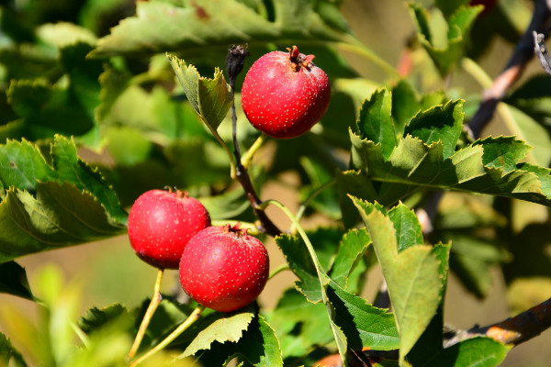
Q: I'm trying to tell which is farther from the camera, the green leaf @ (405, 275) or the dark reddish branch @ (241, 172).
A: The dark reddish branch
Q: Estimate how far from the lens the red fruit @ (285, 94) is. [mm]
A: 199 millimetres
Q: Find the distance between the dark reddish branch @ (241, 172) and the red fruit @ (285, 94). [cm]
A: 2.4 centimetres
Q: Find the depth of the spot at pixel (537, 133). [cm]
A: 28.1 centimetres
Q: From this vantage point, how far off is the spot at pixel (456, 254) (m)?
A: 0.312 metres
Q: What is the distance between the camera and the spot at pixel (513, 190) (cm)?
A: 19.8 centimetres
